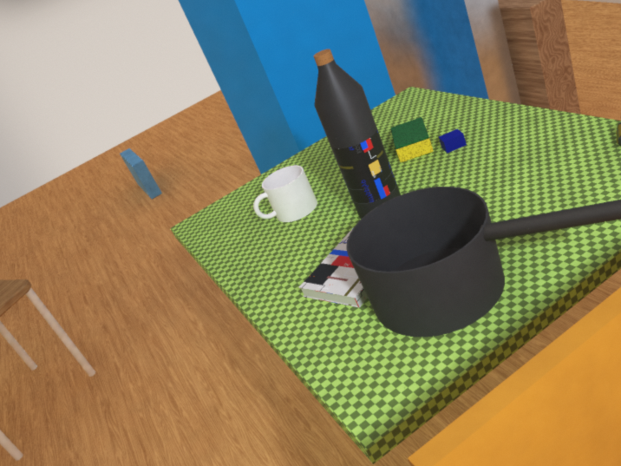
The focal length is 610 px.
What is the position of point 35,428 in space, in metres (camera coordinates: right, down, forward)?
(-0.995, 0.707, 2.247)

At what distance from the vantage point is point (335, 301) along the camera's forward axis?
0.96 metres

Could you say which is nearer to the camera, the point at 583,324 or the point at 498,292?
the point at 583,324

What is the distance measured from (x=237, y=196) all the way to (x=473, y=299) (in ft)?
2.58

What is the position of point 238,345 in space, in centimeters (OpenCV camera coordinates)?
(-25.5, 40.2, 219.3)

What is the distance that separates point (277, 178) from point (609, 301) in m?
0.85

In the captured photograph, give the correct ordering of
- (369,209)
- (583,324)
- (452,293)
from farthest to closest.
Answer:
(369,209)
(452,293)
(583,324)

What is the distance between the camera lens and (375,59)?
7.237ft

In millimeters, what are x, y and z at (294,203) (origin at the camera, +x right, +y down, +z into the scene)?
(-32, -59, 1223)

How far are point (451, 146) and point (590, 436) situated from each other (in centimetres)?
77.2

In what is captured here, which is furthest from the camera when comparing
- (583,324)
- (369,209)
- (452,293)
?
(369,209)

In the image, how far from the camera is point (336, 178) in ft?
4.38

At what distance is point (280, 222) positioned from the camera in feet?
4.13

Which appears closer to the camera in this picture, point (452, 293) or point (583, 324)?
point (583, 324)

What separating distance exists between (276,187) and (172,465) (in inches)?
39.76

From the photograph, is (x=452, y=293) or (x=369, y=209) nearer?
(x=452, y=293)

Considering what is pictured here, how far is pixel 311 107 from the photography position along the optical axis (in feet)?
7.05

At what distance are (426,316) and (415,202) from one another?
0.664 feet

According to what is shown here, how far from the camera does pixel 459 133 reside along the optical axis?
1.23 m

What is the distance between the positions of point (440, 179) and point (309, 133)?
1.08 meters

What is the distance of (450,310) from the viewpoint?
2.589 ft

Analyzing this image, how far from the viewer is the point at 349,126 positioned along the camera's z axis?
3.364 feet

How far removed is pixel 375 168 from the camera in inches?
42.09
